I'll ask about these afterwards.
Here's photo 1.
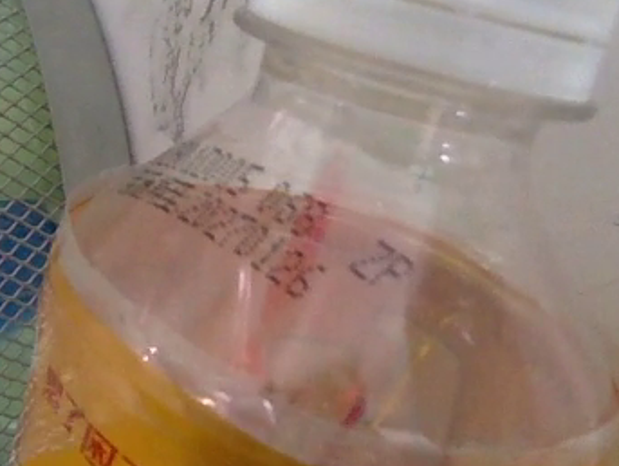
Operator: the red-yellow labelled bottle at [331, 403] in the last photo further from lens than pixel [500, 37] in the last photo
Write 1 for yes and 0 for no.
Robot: 0
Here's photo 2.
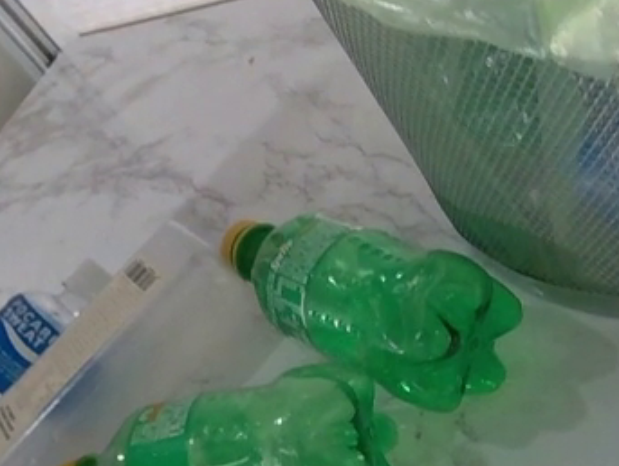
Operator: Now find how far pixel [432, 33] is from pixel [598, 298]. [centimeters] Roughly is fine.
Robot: 15
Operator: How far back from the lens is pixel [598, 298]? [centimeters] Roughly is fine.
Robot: 29
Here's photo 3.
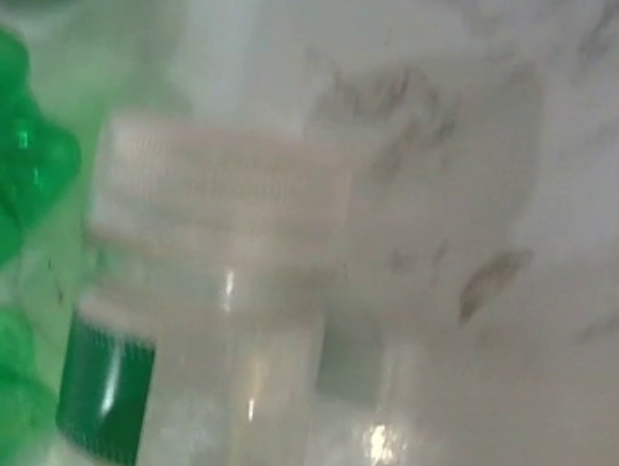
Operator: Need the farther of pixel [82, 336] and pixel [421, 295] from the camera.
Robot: pixel [421, 295]
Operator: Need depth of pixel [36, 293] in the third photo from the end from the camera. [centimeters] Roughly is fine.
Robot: 12
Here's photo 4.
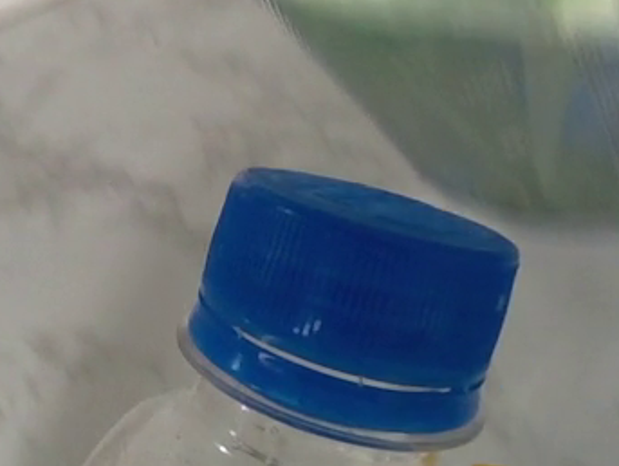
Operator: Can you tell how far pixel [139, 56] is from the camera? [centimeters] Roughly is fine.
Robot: 53
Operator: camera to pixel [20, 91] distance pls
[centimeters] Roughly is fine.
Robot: 60
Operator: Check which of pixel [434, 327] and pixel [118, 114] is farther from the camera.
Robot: pixel [118, 114]
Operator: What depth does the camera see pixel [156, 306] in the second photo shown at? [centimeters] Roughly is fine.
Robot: 35
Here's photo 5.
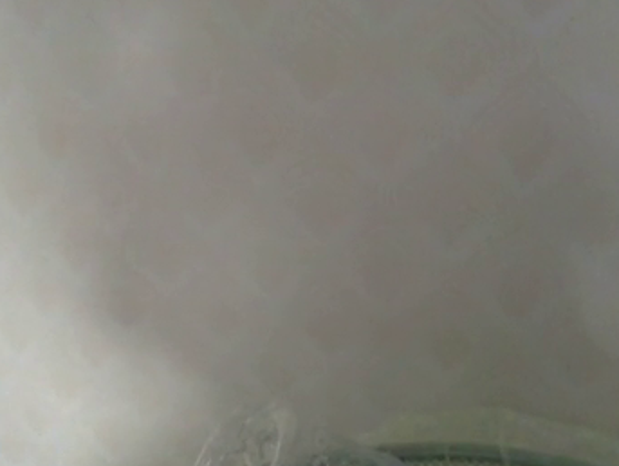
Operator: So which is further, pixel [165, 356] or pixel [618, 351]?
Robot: pixel [165, 356]
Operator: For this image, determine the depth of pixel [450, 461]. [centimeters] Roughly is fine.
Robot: 32
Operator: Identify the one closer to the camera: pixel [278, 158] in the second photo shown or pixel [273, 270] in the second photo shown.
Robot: pixel [273, 270] in the second photo shown
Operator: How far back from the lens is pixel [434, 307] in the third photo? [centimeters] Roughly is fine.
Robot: 12
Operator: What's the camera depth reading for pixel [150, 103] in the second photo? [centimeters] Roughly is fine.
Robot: 61
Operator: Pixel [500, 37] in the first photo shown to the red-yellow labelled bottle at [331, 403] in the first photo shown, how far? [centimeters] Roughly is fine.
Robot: 5
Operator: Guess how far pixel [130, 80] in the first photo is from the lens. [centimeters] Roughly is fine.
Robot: 14
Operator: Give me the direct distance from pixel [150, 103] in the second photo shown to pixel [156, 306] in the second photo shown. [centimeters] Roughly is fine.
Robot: 30
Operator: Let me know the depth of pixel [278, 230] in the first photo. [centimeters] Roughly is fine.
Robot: 8
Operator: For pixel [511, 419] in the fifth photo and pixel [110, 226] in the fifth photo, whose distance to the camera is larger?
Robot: pixel [110, 226] in the fifth photo
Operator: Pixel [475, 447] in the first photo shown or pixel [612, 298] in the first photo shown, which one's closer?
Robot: pixel [475, 447] in the first photo shown
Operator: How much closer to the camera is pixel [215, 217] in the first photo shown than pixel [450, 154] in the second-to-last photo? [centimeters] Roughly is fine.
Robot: 19
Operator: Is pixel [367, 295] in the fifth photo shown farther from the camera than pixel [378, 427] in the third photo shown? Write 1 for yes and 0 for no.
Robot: 1
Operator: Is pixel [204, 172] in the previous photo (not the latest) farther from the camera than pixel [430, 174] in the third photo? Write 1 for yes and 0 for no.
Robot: 1
